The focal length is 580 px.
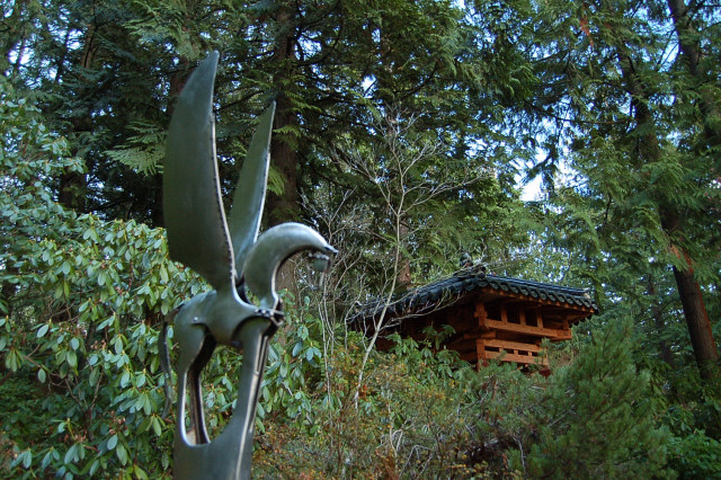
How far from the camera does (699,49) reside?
10828mm

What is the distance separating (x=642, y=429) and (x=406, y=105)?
18.0 feet

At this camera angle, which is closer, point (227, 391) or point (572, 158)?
point (227, 391)

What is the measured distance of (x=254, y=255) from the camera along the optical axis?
311cm

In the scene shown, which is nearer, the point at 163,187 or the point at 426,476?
the point at 163,187

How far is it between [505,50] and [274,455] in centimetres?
699

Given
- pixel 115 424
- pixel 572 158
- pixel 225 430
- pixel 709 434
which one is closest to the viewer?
pixel 225 430

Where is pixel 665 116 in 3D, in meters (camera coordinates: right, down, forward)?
(5.37, -2.17, 10.21)

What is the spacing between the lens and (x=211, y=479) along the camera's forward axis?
275 cm

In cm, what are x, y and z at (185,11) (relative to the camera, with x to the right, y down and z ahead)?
(-231, -301, 764)

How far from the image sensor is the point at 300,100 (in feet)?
25.8

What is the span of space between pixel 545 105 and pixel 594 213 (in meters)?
2.49

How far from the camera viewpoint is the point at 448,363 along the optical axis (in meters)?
8.41

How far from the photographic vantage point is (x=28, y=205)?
6207 mm

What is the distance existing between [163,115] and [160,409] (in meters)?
5.03

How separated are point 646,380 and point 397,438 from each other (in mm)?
2201

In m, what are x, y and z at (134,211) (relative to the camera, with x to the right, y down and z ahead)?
(-3.78, -0.48, 9.71)

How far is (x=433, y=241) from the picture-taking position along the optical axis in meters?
8.68

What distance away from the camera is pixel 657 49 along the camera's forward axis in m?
10.7

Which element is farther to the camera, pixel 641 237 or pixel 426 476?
pixel 641 237

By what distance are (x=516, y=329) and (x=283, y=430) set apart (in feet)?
16.9

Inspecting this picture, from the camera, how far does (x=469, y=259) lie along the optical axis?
8.31 m

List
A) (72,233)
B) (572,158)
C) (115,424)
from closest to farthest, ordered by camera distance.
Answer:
(115,424), (72,233), (572,158)
